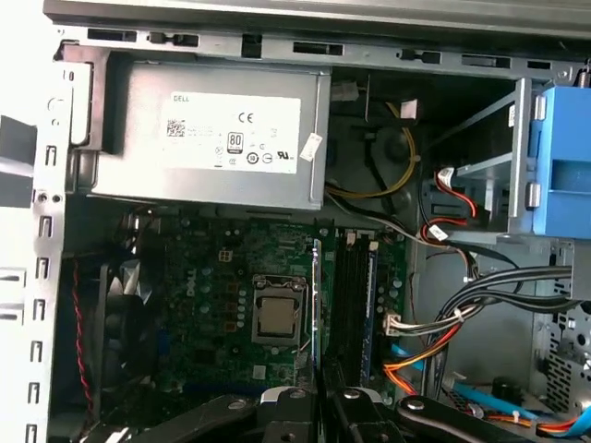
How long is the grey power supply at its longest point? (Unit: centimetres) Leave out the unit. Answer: 11.8
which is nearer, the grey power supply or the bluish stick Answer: grey power supply
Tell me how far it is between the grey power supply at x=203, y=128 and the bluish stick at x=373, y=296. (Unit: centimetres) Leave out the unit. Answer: 21.3
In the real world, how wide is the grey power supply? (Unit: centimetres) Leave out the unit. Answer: 7.9
